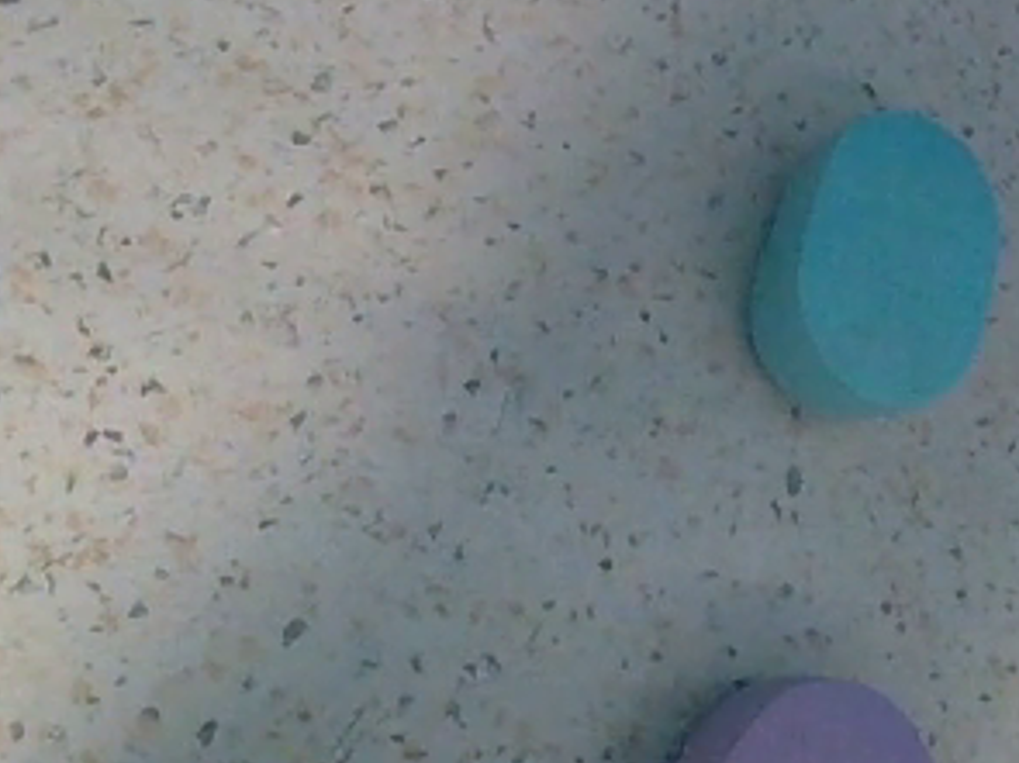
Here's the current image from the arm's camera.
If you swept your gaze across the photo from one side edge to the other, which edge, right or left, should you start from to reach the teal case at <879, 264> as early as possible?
right

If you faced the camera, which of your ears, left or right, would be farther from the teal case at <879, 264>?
right

